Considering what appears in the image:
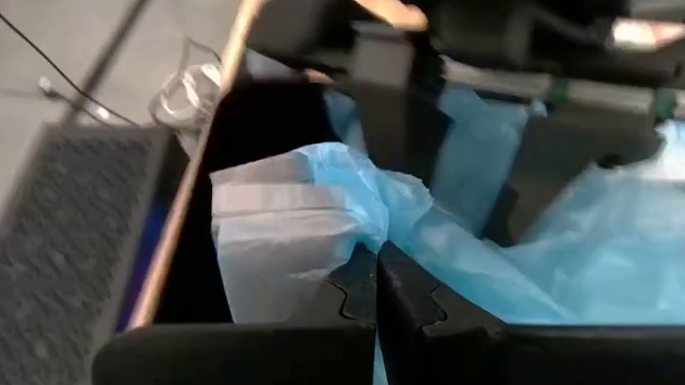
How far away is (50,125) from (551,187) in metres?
0.892

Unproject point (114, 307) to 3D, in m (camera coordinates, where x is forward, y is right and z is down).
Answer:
(0.527, -0.343, 0.173)

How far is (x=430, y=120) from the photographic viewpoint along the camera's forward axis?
12.5cm

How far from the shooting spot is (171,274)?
362 millimetres

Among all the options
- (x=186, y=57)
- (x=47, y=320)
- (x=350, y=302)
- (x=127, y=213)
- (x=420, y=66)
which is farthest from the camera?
(x=186, y=57)

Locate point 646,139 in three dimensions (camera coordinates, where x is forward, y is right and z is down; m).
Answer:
(0.087, 0.076, -0.013)

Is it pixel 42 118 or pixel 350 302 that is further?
pixel 42 118

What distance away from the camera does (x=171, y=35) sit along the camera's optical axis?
1.767 metres

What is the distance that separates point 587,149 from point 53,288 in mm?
697

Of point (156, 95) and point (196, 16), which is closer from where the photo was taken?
point (156, 95)

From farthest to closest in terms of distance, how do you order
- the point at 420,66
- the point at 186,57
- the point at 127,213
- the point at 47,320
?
the point at 186,57 > the point at 127,213 > the point at 47,320 > the point at 420,66

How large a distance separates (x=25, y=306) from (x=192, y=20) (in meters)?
1.716

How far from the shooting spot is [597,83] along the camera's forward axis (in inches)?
3.57

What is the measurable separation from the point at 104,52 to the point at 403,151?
2.047 metres

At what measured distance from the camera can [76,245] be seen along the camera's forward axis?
1.890 feet

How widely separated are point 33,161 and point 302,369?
2.792 ft

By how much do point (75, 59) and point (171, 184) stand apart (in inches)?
57.85

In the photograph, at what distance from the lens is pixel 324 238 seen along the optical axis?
0.097 metres

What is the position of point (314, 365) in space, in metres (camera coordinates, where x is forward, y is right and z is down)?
(0.035, -0.003, 0.018)

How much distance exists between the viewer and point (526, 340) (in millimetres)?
35

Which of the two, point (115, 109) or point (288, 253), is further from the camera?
point (115, 109)

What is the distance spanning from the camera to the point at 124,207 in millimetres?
615

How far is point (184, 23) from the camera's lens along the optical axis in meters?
1.815
